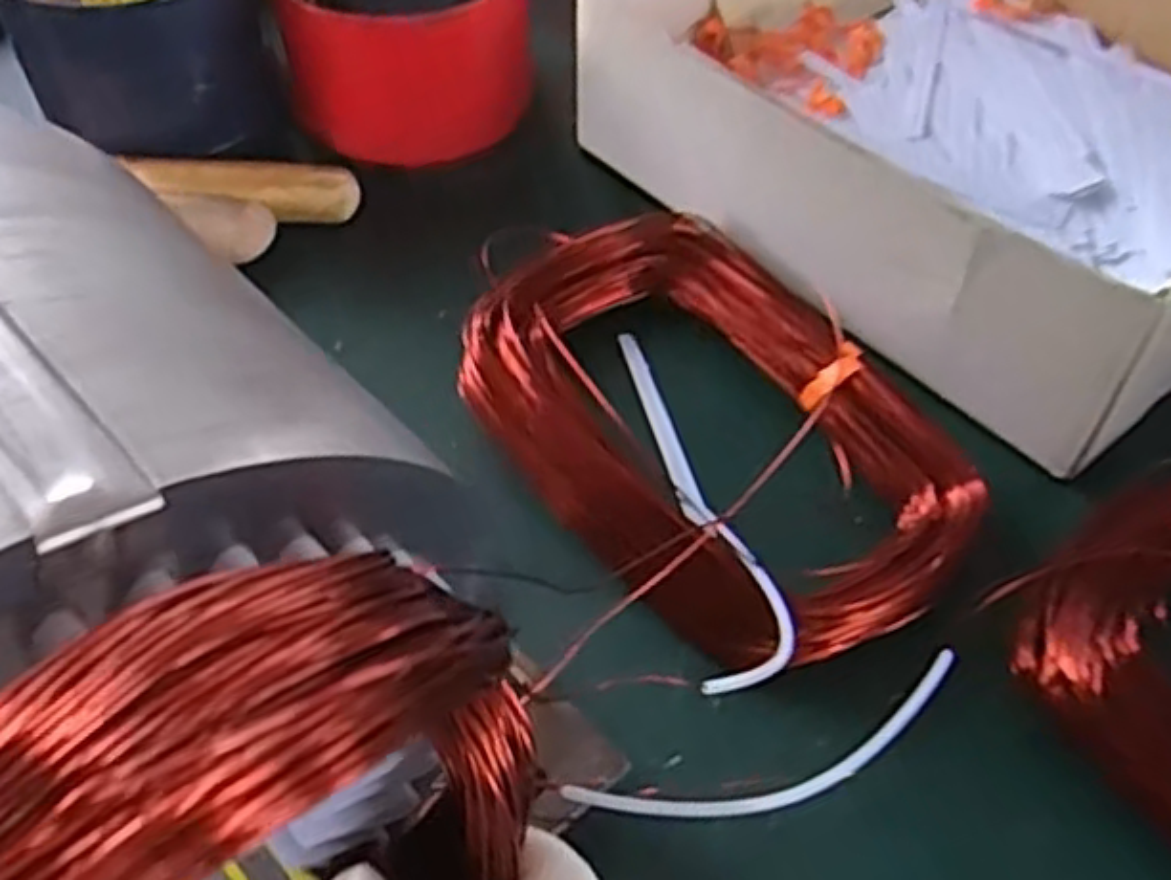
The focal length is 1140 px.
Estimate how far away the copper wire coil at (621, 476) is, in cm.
36.9
